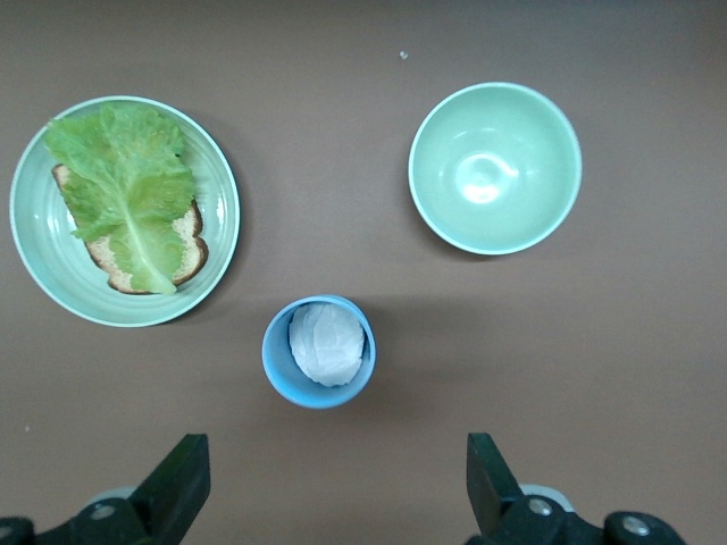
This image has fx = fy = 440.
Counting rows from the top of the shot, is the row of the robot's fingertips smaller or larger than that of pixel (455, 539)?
Smaller
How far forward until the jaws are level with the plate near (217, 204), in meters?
0.244 meters
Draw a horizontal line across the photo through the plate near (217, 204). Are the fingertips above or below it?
Below
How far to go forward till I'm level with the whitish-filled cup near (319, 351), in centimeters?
19.7 centimeters
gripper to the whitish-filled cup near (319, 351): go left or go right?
Left
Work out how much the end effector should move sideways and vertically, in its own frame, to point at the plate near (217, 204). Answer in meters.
Left 0.126 meters, then up 0.107 meters
